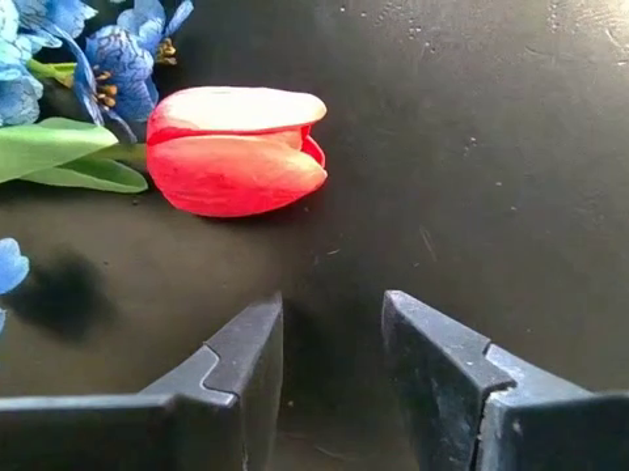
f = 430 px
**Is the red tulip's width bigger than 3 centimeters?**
yes

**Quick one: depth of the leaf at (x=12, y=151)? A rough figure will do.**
10 centimeters

